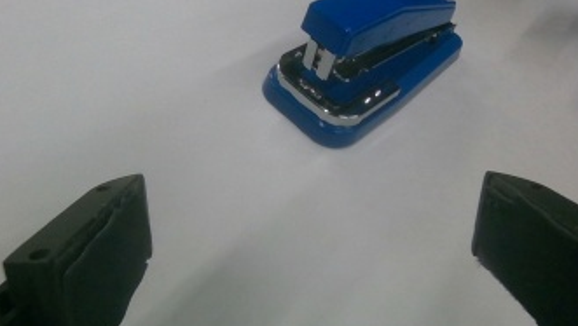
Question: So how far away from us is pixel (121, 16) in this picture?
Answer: ~214 millimeters

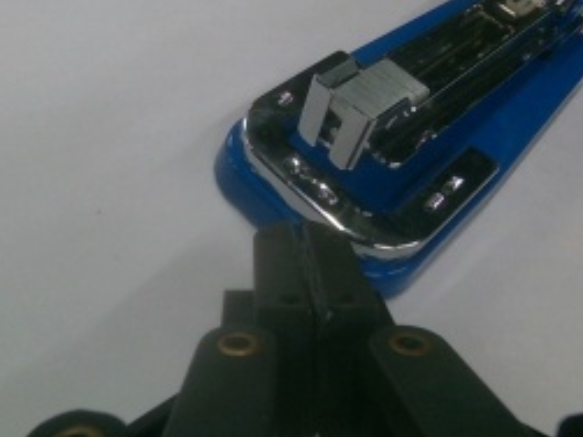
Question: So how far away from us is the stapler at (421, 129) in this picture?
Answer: ~116 millimeters

